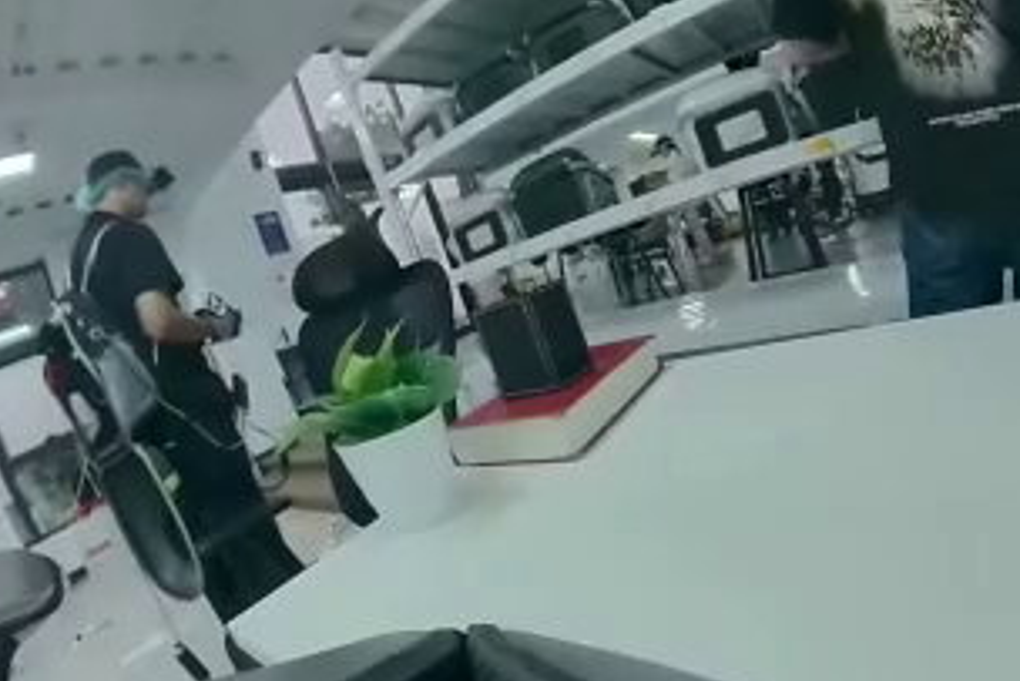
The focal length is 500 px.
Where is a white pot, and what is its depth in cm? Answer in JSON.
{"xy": [404, 471], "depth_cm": 44.3}
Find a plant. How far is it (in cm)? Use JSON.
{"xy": [390, 387], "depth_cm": 44.7}
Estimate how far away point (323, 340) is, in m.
1.164
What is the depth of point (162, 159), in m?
3.533
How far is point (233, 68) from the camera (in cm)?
287.6
